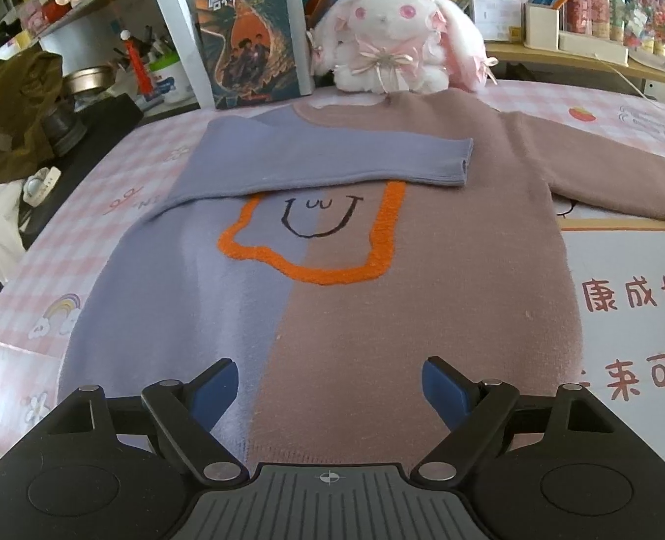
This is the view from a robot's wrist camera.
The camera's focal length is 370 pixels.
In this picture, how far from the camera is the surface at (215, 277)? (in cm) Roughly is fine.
It's about 26 centimetres away.
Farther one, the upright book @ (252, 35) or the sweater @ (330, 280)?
The upright book is further away.
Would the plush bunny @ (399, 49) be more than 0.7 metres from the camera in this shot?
Nope.
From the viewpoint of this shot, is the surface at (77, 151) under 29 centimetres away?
Nope.
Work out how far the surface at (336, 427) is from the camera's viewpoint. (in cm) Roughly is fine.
Roughly 18 centimetres.
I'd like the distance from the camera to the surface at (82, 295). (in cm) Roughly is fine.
About 31 centimetres.
